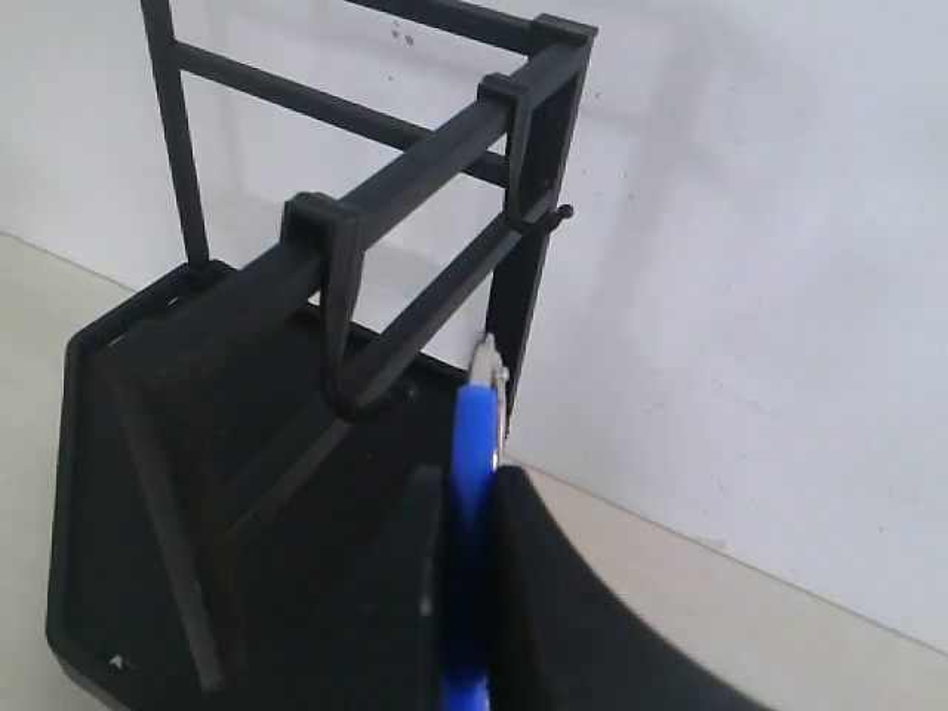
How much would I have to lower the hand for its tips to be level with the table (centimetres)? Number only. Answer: 37.8
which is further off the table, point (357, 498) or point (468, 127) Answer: point (468, 127)
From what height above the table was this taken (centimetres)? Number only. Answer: 47.9
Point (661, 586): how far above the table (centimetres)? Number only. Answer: 0.0
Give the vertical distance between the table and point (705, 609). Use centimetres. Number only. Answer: 0.0
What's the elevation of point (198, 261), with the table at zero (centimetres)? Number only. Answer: 18.9
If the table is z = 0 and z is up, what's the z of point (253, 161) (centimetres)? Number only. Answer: 20.2
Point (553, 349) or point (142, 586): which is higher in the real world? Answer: point (142, 586)
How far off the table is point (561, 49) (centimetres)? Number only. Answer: 38.7
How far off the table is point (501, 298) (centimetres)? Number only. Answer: 26.0
